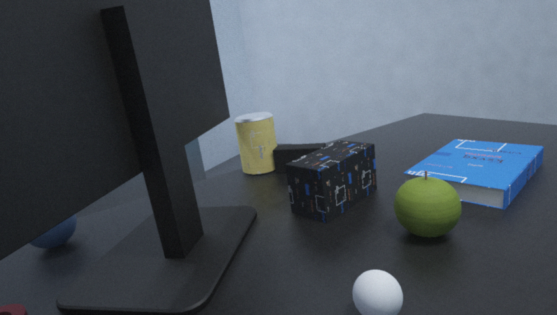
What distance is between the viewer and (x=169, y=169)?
1.259ft

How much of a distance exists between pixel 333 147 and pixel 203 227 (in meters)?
0.218

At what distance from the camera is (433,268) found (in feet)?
1.125

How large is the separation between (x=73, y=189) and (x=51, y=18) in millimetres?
137

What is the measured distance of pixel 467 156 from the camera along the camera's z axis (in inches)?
21.44

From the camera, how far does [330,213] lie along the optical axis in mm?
459

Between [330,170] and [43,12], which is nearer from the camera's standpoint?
[43,12]

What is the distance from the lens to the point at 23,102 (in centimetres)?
25.0

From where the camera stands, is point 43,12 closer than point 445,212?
Yes

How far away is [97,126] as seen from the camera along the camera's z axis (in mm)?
319

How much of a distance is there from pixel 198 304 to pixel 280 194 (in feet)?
0.876

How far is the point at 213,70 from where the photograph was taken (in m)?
0.585

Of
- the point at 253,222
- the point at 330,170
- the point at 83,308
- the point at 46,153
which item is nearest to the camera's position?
the point at 46,153

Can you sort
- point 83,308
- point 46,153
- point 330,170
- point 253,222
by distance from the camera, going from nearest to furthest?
1. point 46,153
2. point 83,308
3. point 330,170
4. point 253,222

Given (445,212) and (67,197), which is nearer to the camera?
(67,197)

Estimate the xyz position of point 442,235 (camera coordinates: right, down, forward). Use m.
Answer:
(0.184, 0.087, 0.395)

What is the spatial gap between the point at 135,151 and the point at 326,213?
24.1 cm

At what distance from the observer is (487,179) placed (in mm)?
456

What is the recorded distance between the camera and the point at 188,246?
0.413 meters

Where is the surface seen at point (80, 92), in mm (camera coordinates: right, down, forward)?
(-170, -56, 302)

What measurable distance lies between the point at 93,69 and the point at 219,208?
0.269m

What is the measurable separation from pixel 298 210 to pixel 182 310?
0.213m

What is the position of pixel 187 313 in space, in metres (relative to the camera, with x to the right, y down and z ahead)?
(-0.083, 0.142, 0.321)
